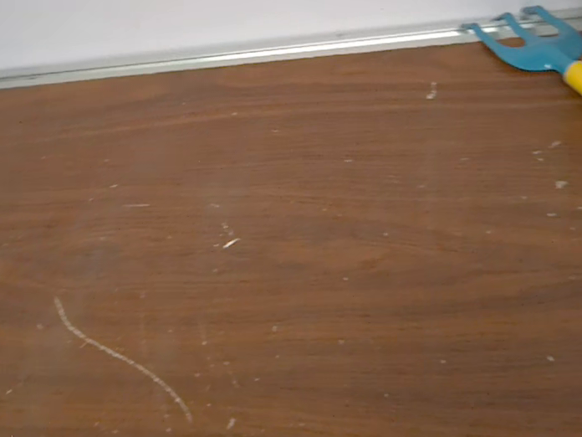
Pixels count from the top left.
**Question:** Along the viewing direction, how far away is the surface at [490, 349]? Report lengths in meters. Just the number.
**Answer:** 0.324

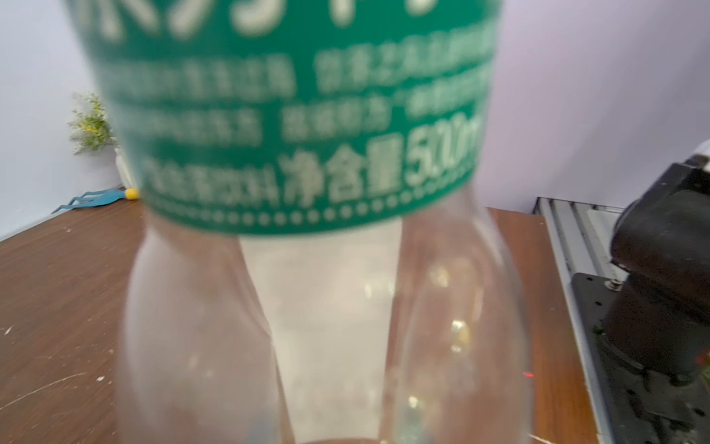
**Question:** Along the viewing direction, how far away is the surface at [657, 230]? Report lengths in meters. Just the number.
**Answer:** 0.237

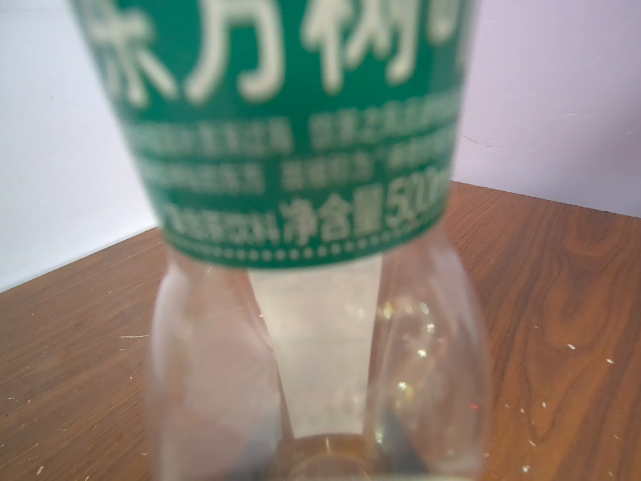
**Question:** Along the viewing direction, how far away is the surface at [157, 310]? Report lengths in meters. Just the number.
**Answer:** 0.282

